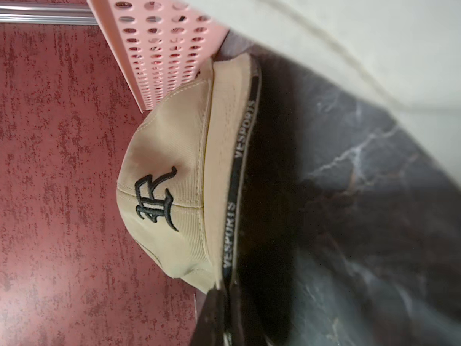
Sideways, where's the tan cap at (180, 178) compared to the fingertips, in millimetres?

left 31 millimetres

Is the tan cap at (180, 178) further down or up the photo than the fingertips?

up

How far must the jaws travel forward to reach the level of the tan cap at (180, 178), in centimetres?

8.2 centimetres

